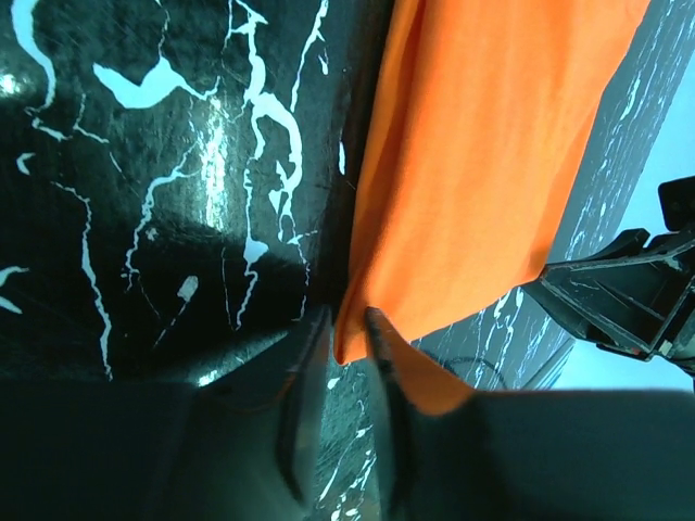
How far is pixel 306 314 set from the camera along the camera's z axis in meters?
0.135

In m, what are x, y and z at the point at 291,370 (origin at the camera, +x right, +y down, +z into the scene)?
(-0.012, 0.022, 0.088)

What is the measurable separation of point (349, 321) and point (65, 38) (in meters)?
0.109

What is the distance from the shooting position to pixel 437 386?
8.0 cm

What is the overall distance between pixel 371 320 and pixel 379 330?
0.44 inches

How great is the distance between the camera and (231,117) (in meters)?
0.098

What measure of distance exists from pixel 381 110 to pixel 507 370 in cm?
37.3

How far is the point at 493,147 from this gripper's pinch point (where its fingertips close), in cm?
8.7

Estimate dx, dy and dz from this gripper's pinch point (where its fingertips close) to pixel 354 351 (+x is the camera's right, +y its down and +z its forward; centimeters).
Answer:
(0.4, 1.3, 0.7)

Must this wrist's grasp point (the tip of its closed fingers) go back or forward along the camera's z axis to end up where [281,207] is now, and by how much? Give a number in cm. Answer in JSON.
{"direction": "back", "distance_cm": 2.9}

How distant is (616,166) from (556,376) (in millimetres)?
442

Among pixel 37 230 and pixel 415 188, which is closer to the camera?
pixel 37 230

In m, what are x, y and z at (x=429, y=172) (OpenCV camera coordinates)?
(0.026, -0.030, 0.138)

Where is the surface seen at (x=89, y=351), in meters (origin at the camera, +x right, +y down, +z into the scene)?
(-0.058, 0.019, 0.093)

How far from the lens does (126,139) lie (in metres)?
0.083

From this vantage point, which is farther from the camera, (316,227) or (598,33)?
(598,33)

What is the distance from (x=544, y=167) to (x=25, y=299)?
0.214 m

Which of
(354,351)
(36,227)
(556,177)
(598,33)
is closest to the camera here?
(36,227)

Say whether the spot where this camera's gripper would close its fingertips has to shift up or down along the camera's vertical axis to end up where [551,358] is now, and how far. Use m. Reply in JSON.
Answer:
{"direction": "down", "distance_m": 0.122}

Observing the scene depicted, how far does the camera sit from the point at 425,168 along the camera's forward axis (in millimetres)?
136

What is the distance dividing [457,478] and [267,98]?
0.303 ft

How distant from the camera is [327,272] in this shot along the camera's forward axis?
147 millimetres

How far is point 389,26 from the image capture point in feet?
0.402

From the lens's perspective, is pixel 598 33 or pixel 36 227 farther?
pixel 598 33

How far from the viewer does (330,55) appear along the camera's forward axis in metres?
0.113

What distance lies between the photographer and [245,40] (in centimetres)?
9.4

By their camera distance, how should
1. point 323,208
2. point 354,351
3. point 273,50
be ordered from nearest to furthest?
point 273,50 < point 323,208 < point 354,351
